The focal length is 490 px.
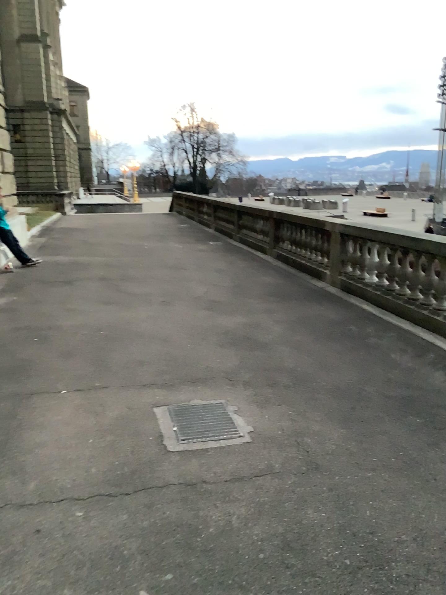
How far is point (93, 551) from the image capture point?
2.29m

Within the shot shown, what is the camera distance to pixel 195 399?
152 inches

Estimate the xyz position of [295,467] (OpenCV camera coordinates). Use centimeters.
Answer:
(44, 106, 299)

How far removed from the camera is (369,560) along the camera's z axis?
2.29m

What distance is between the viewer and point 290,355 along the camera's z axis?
482 centimetres

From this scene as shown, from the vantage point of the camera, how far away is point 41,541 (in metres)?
2.33

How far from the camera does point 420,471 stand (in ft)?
9.79

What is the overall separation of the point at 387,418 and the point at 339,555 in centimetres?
152

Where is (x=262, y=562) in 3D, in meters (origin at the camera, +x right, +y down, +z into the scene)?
(0.18, 1.24, 2.26)

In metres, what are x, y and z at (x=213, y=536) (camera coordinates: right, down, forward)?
(-0.04, 1.19, 2.39)

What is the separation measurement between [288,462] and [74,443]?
136 centimetres

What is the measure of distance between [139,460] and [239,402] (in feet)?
3.46

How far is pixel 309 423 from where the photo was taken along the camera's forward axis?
11.6 ft

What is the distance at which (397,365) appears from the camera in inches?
184

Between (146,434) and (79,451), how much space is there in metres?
0.45

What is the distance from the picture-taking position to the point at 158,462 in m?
3.00
